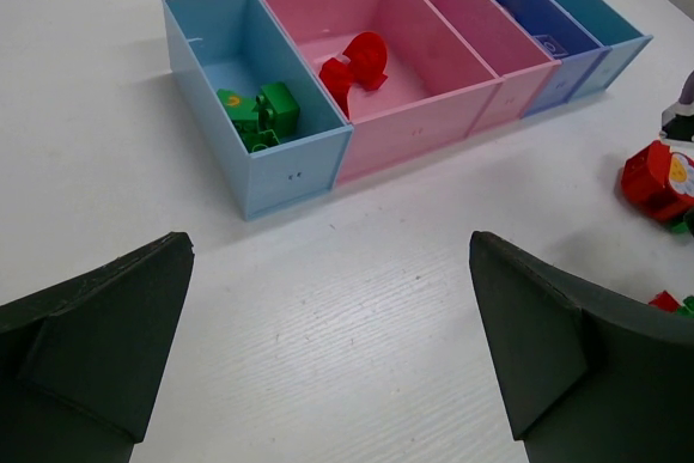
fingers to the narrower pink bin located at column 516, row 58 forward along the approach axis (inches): 11.7
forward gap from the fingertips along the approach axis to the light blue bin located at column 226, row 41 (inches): 10.9
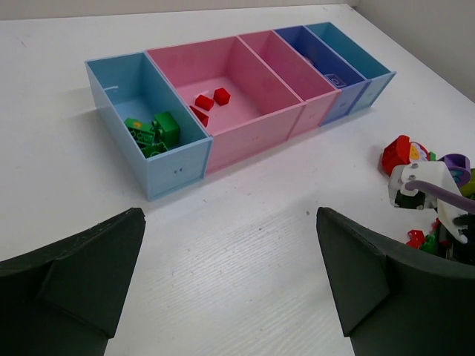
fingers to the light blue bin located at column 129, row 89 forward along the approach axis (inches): 10.4
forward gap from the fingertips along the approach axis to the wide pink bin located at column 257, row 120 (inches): 7.3
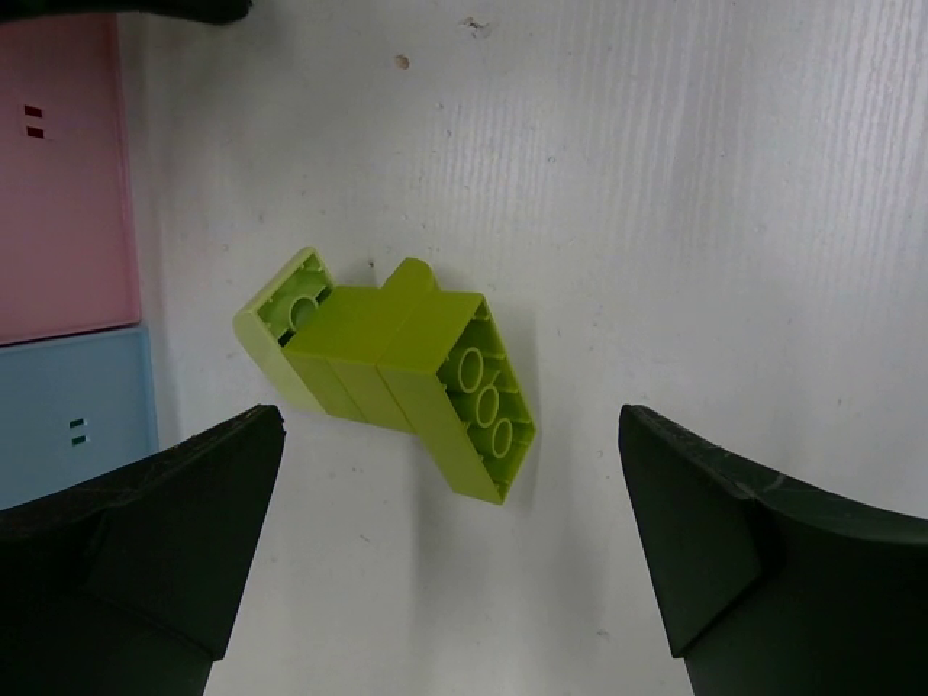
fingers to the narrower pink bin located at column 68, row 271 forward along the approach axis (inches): 2.8
